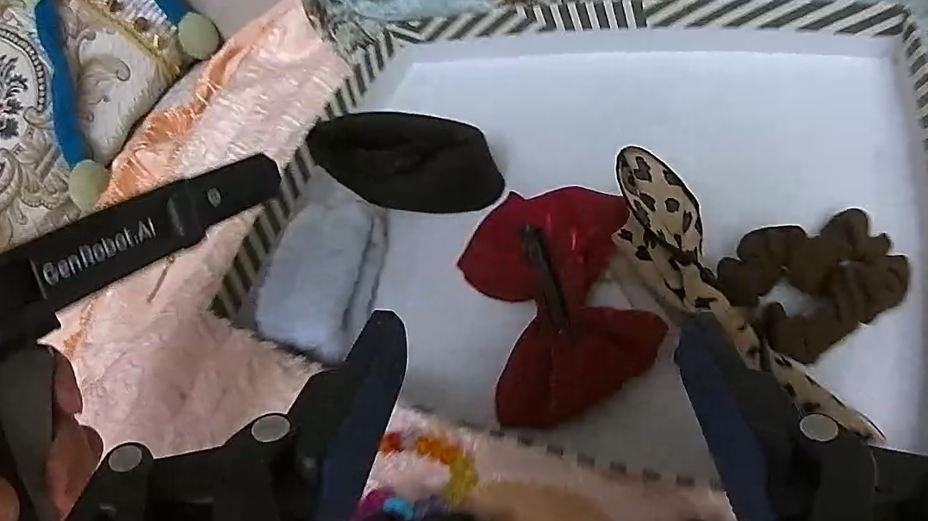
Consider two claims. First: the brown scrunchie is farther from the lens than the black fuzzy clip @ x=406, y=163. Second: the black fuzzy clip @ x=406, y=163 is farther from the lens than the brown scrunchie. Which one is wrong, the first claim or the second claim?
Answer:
the first claim
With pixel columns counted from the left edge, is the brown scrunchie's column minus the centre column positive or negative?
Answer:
positive
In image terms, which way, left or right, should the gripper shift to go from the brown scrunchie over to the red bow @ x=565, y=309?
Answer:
left
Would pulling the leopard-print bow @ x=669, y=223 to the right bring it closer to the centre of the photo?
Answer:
no
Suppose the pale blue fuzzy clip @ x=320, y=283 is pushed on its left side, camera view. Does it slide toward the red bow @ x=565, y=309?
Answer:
yes
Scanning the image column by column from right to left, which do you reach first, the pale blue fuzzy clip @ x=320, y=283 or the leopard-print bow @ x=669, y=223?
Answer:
the leopard-print bow
